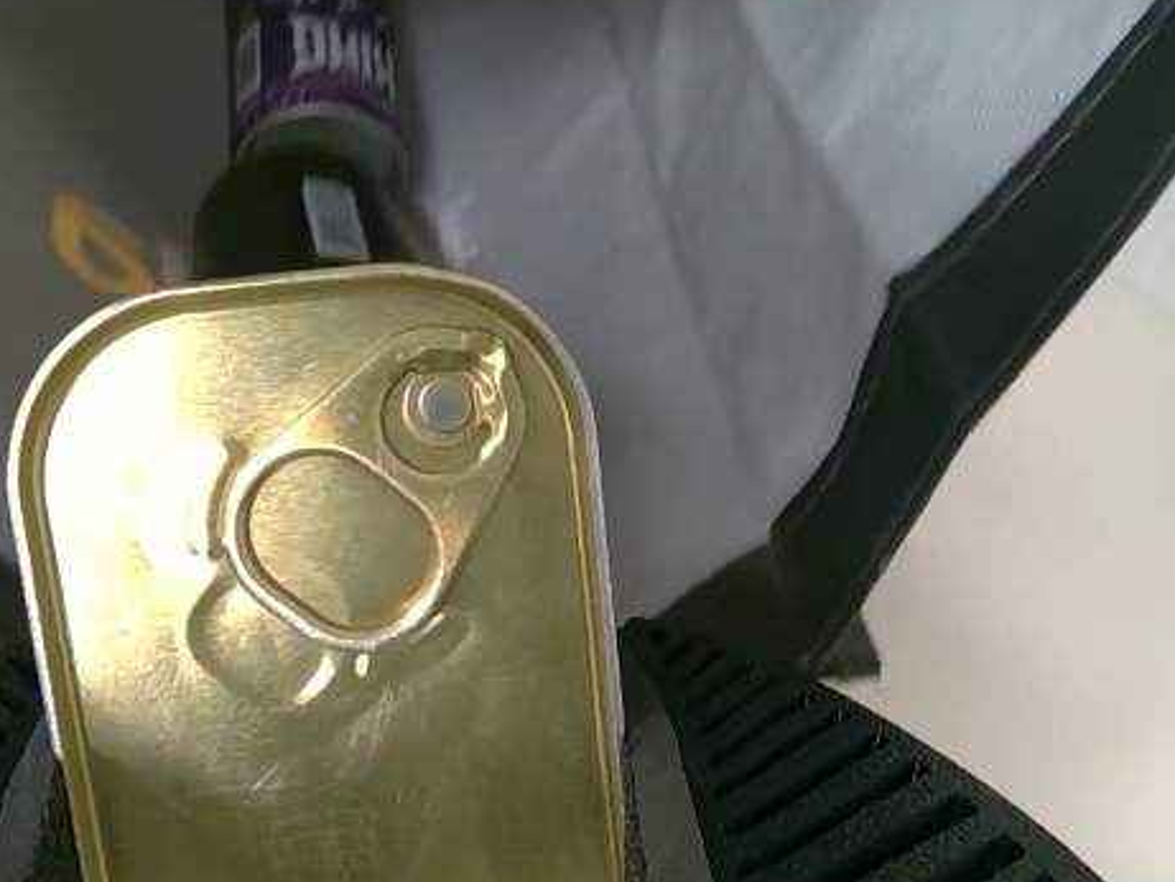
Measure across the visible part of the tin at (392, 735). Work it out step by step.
Physical size: about 5.3 cm
Edges: (68, 771), (618, 711)
Size in the image = sqrt((618 - 68)^2 + (771 - 711)^2) = 553 px
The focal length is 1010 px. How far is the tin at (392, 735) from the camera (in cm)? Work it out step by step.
Distance = focal length * physical size / size in the image = 1010 * 5.3 / 553 = 9.7 cm
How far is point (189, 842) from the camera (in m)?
0.095
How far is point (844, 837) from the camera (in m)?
0.078
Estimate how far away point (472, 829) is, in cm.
9.7
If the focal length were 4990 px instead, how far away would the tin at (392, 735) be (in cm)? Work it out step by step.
Distance = focal length * physical size / size in the image = 4990 * 5.3 / 553 = 47.8 cm
